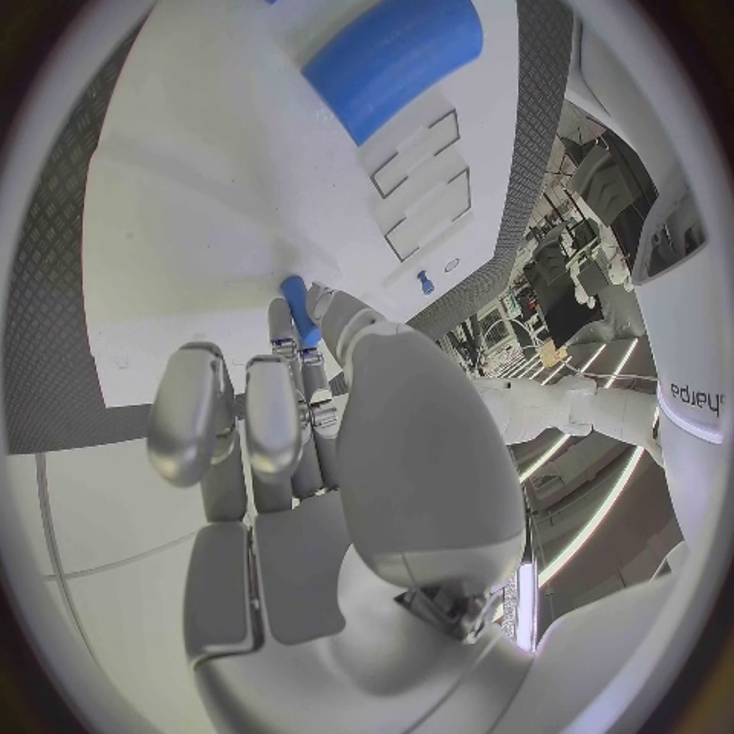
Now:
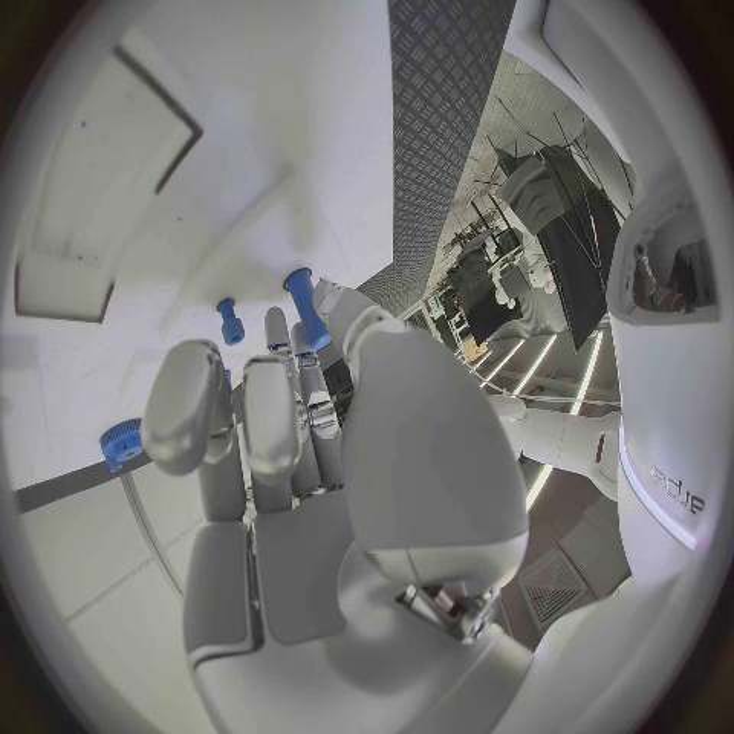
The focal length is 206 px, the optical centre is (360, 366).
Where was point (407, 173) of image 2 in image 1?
[507, 204]
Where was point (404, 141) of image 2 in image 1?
[508, 191]
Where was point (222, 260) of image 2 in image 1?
[430, 245]
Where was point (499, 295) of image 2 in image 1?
[578, 293]
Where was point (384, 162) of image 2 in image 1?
[499, 202]
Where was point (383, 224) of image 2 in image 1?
[492, 232]
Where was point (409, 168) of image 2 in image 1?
[508, 202]
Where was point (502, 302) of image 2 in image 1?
[582, 300]
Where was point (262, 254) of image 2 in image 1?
[443, 246]
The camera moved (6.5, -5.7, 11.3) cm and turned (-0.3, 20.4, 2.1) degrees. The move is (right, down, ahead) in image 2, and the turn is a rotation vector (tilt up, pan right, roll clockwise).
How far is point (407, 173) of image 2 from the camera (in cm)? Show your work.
In image 1: (507, 204)
Lens distortion: too large to triangulate
Depth by eye ≈ 11.2 cm
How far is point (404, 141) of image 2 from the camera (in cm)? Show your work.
In image 1: (508, 191)
Lens distortion: too large to triangulate
Depth by eye ≈ 8.6 cm
